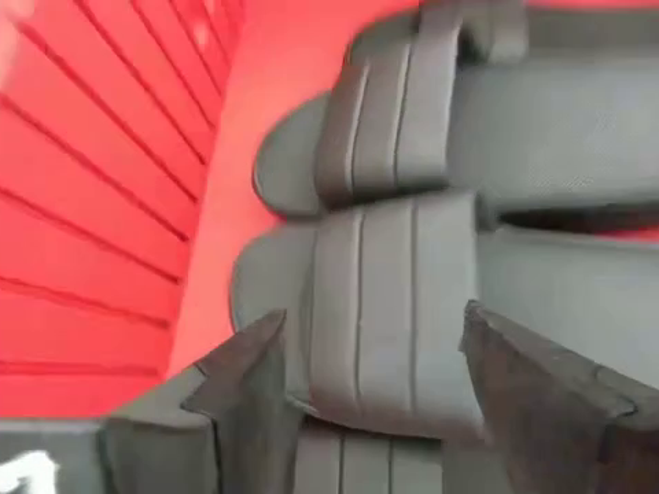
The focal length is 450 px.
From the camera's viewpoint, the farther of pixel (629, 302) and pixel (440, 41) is pixel (440, 41).
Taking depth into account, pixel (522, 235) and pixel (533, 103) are 0.077m apart.
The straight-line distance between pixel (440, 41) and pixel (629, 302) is 0.164m.
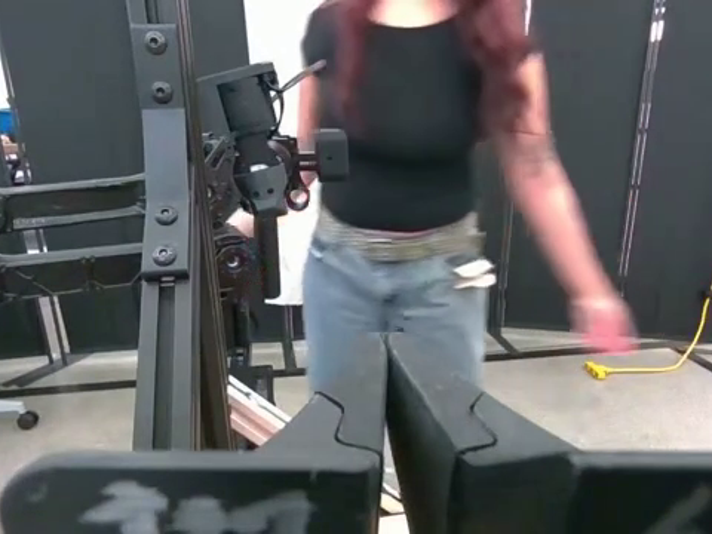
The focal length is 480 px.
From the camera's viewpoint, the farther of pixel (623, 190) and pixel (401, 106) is pixel (623, 190).
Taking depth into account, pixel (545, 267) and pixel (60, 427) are 2.182m apart.
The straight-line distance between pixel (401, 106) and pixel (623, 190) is 1.861m.
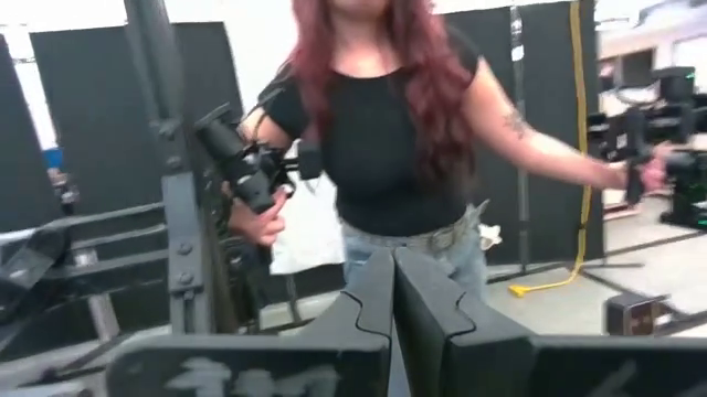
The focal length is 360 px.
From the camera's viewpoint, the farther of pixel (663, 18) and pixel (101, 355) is pixel (663, 18).
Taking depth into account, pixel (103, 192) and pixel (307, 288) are 1.311m apart.
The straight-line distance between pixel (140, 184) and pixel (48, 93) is 0.641m.
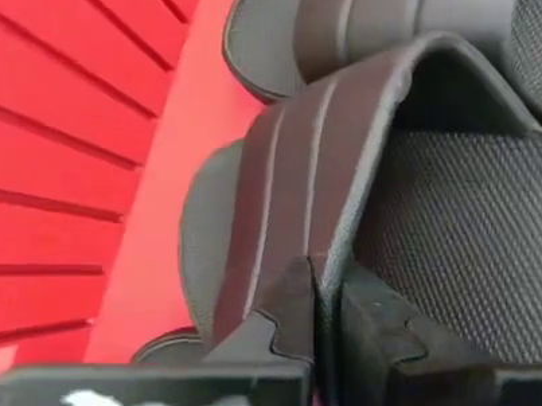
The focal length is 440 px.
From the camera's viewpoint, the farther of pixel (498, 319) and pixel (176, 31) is pixel (176, 31).
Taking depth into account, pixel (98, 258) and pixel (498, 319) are 0.212m apart.
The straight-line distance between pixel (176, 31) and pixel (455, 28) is 0.190m.
